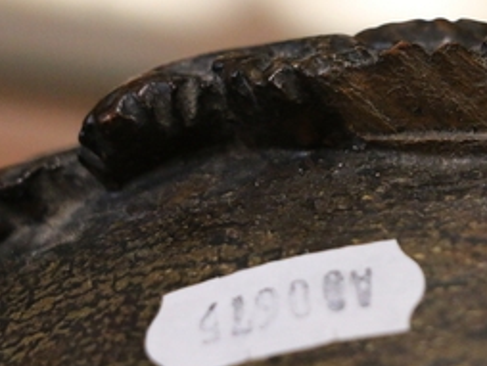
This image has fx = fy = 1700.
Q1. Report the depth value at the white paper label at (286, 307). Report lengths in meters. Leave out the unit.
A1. 0.148

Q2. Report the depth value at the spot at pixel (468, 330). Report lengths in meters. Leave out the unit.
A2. 0.143

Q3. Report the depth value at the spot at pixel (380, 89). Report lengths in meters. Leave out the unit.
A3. 0.168

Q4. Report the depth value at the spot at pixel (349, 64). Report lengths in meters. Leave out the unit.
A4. 0.167

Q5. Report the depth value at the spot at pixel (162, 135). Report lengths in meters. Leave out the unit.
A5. 0.172

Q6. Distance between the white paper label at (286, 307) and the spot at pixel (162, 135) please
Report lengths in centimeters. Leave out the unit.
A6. 3.1

